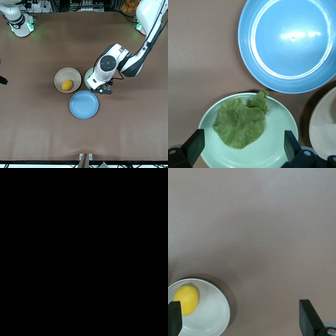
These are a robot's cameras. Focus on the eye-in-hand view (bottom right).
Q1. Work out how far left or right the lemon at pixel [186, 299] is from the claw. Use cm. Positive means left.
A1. 15.9

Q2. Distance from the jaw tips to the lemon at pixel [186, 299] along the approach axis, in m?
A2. 0.330

